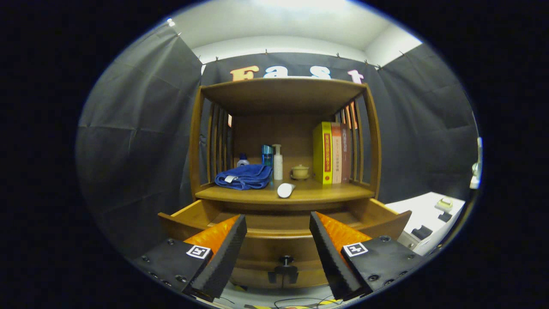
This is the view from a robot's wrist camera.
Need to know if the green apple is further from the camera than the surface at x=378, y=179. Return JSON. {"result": null}
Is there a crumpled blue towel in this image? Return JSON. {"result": true}
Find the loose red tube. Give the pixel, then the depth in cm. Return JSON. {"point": null, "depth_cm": null}
